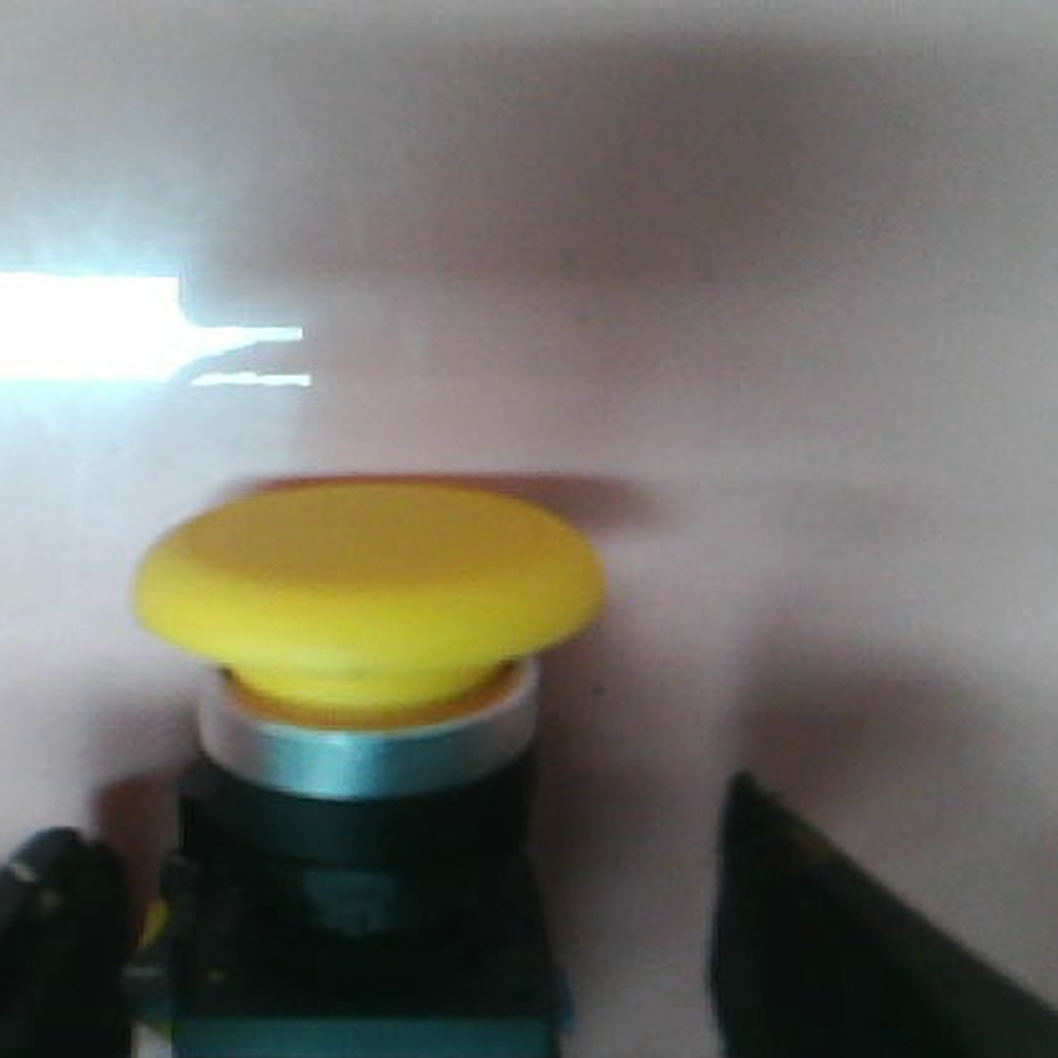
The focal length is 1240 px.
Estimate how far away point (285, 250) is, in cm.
12.1
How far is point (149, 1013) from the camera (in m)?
0.107
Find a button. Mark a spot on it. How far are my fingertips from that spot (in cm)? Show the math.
Where the fingertips would meet: pixel (422, 915), depth ~ 11.7 cm
Button: pixel (366, 608), depth ~ 9.1 cm
Ahead = object depth - fingertip depth = 9.1 - 11.7 = -2.6 cm
Right of the fingertips ~ -0.5 cm
Down from the fingertips ~ -3.0 cm
Straight-line distance = sqrt(ahead**2 + right**2 + down**2) = sqrt((-2.6)**2 + (-0.5)**2 + (-3.0)**2) = 4.0 cm
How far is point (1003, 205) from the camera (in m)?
0.120
